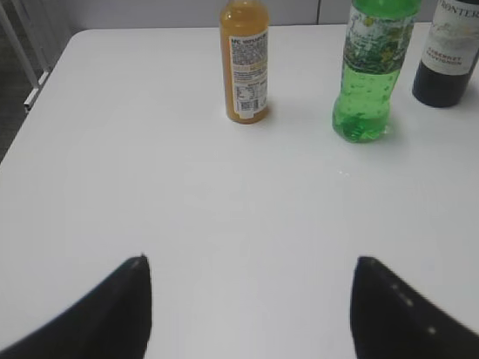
The TCP must translate sideways to align with the sprite at (385, 3), by 11.9 cm to the right.
Seen from the wrist camera, the label at (461, 23) is offset from the fingertips by 21.8 cm to the right.
Moving straight along its axis, the tool tip reaches the level of the sprite at (385, 3) after 29.9 cm.
Along the gripper's pointing direction, the label at (461, 23) lies ahead of the fingertips by 36.4 cm.
The up/down offset of the label at (461, 23) from the tool axis, in the end effector's frame, is 6.2 cm up.
Measured in the wrist cam image, the sprite at (385, 3)'s vertical distance from the end effector's aim line is 8.0 cm up.
